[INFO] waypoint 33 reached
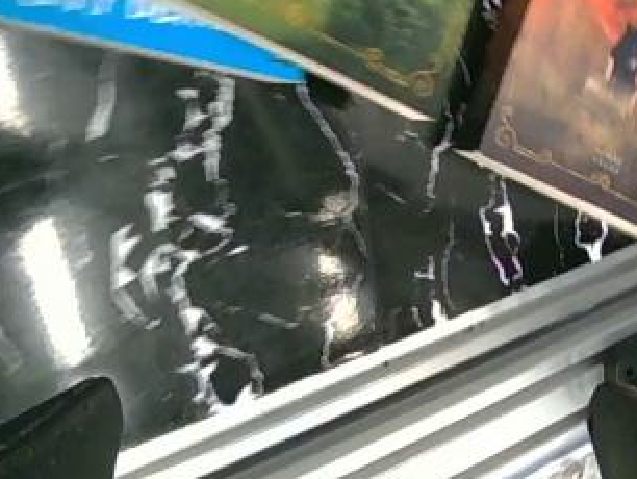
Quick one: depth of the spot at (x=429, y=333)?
approx. 15 in

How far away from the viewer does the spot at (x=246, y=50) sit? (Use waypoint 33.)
approx. 11 in

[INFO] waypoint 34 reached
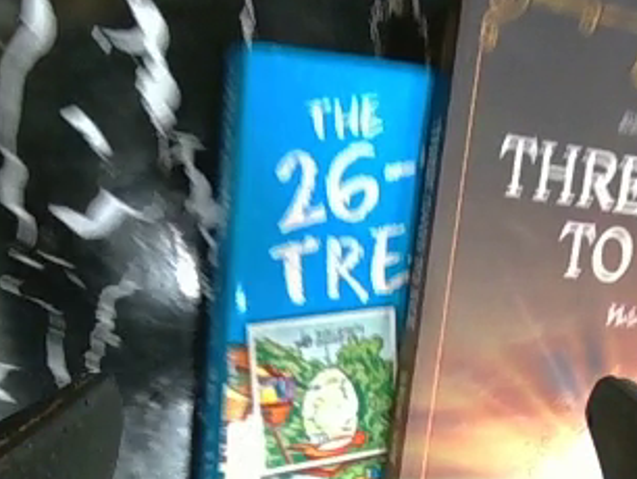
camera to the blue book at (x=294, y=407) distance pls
approx. 8 in

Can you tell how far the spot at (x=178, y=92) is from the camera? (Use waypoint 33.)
approx. 12 in

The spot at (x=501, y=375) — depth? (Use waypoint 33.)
approx. 16 in

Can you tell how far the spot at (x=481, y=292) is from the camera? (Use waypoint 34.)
approx. 8 in

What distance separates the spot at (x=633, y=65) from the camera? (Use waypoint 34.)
approx. 8 in

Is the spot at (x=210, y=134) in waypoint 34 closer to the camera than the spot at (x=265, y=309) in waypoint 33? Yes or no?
yes

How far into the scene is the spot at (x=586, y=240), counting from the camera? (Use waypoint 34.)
approx. 8 in

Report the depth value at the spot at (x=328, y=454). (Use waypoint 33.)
approx. 14 in

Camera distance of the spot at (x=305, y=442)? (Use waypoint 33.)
approx. 14 in

